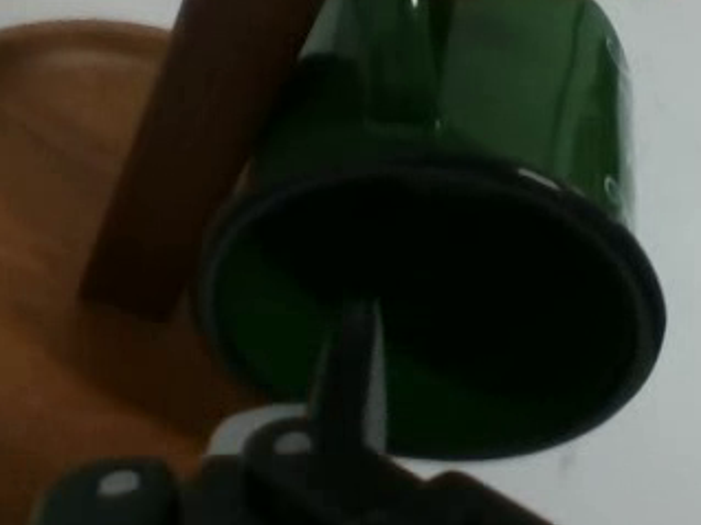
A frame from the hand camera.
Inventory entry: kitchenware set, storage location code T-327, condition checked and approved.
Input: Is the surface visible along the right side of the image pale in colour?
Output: Yes, it is pale.
Input: How far is the green mug at (513, 86) from where the picture was taken, in cm? Answer in JSON.
Output: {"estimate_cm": 24.5}
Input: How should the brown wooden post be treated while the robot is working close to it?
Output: The post should be approached slowly and not be struck or pushed, so that it does not tip or shift.
Input: In this picture, how far from the camera is point (563, 62), in cm? Answer in JSON.
Output: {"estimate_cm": 25.8}
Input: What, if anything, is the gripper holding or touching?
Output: The gripper has a finger at the opening of a green mug with a dark rim, although it is unclear whether it is making contact.
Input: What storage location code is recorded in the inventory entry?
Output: T-327
